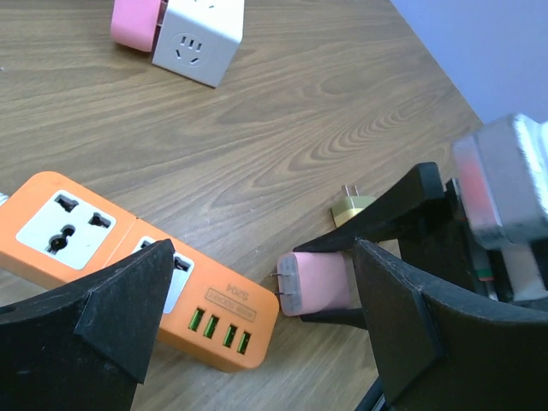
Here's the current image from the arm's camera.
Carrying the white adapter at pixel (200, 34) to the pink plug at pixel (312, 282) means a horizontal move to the right in the frame.
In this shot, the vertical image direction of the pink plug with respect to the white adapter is down.
